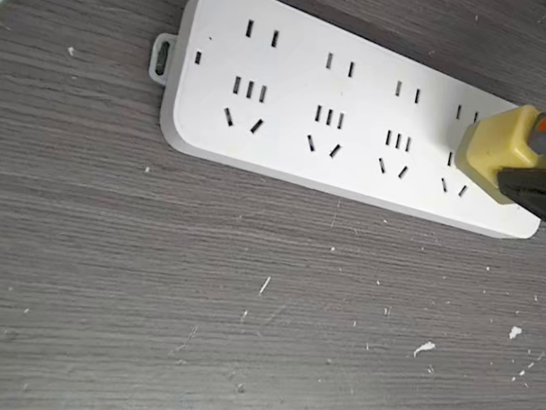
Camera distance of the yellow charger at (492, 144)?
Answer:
0.249 m.
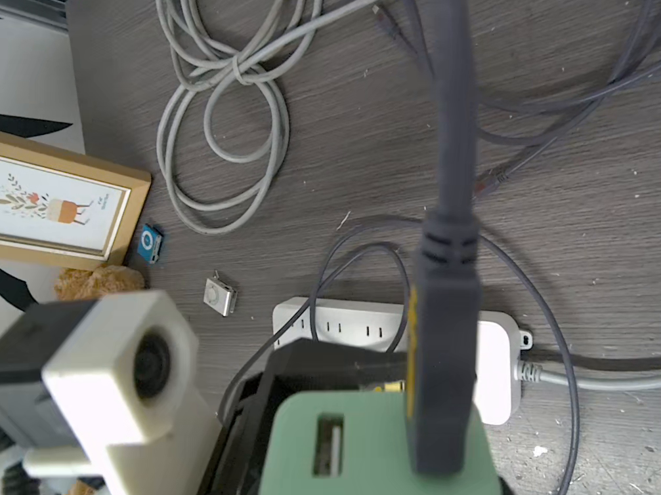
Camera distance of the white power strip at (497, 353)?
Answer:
0.304 m.
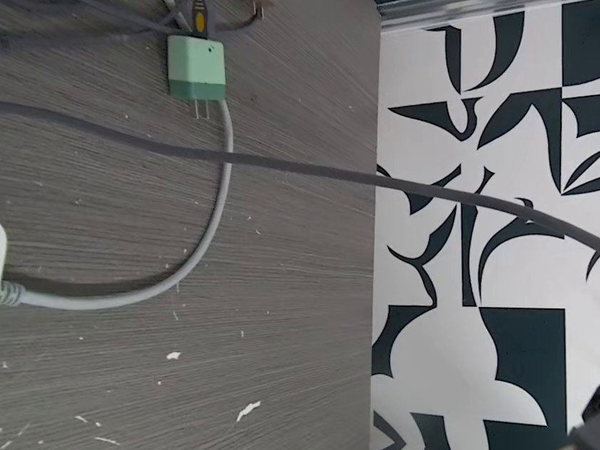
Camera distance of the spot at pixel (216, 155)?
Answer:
0.468 m.
